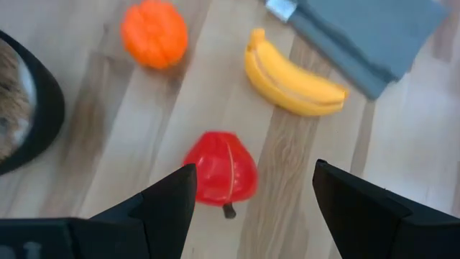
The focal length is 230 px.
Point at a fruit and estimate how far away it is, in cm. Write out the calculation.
Location: (218, 176)
Edges: (192, 147), (249, 197)
Apparent span = sqrt((249 - 192)**2 + (197 - 147)**2) = 76 px
True span ~ 5.5 cm
Depth = focal length * true span / apparent span = 230 * 5.5 / 76 = 16.6 cm
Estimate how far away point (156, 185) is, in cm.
8.1
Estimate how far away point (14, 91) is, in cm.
13.2
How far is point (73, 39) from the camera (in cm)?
19.9
